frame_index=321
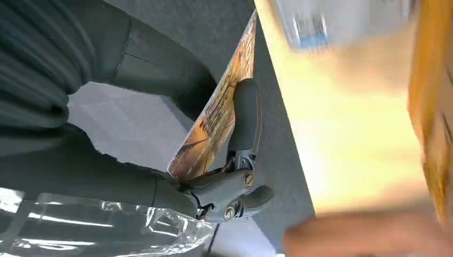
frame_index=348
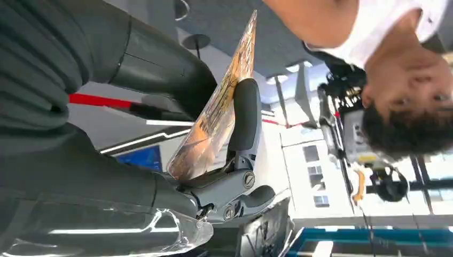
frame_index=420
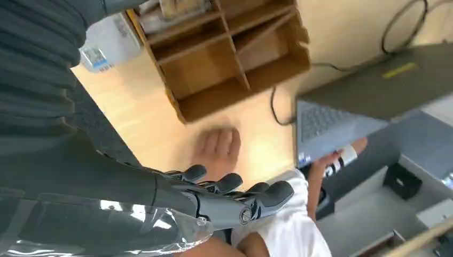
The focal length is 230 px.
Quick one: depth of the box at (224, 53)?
346 mm

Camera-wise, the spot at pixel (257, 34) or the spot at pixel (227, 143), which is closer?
the spot at pixel (257, 34)

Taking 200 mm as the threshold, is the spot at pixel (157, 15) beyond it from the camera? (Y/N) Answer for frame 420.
Y

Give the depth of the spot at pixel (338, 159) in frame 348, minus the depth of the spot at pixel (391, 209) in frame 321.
1309 mm

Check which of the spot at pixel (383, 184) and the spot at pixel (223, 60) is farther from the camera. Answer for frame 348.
the spot at pixel (223, 60)

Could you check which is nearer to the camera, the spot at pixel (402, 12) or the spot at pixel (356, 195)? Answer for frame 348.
the spot at pixel (402, 12)

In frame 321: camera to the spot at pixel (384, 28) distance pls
171 mm

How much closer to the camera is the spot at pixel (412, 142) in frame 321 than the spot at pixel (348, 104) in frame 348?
1393 mm

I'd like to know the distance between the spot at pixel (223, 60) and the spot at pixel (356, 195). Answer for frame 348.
2022 mm

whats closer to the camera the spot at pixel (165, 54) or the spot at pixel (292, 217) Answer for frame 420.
the spot at pixel (165, 54)

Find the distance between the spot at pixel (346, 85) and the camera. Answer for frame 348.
1610 mm

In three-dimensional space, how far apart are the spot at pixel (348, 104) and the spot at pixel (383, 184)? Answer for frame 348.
580 mm

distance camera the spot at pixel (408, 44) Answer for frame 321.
178 mm

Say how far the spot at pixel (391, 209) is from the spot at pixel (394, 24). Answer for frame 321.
339 mm

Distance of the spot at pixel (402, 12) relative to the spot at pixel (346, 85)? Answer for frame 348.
1108 mm

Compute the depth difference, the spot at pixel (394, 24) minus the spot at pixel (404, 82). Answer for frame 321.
-38 mm

